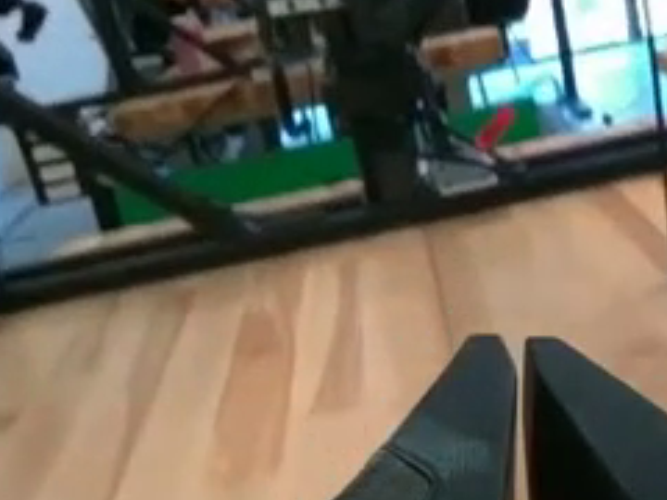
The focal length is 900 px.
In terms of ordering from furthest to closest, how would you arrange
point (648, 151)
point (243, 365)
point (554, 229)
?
point (648, 151)
point (554, 229)
point (243, 365)

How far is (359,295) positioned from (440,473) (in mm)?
578

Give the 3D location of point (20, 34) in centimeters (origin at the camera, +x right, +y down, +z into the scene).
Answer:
(-66.9, -46.9, 205.2)

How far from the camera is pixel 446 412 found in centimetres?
8.3

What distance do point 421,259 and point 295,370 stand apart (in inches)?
6.50

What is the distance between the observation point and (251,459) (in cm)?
47.8

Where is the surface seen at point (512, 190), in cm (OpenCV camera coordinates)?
(15.2, -5.0, 74.8)

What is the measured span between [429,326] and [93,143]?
33.1 centimetres

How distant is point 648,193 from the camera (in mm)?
704

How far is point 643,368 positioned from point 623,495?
0.420m

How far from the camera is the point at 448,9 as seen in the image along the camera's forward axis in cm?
54.4

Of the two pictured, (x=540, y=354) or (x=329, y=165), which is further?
(x=329, y=165)

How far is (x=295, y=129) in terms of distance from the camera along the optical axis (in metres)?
1.777

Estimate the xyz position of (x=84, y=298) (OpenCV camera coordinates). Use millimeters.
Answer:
(-204, 40, 788)

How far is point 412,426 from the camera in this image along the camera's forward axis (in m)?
0.080

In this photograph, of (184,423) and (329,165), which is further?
(329,165)

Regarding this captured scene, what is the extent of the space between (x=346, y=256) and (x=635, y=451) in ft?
2.167

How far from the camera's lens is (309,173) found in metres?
1.654

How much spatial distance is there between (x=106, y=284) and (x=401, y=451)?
0.731 metres

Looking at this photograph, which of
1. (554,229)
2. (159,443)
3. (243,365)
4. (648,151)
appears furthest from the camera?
(648,151)

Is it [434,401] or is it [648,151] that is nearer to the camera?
[434,401]

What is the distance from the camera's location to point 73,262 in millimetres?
822

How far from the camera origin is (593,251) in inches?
24.48
